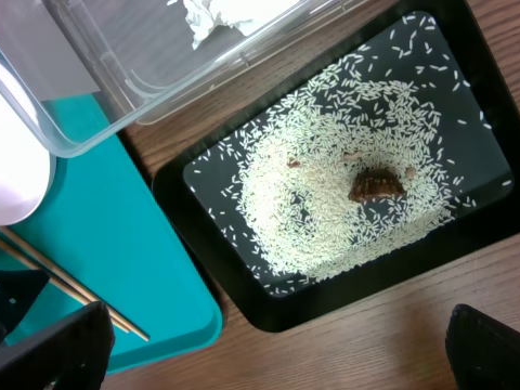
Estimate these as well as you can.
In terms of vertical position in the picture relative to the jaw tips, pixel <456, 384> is further down.
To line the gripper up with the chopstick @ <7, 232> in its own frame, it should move 30.6 cm left and 13.1 cm down.
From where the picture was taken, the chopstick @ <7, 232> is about 39.2 cm away.
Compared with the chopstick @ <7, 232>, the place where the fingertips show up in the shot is lower.
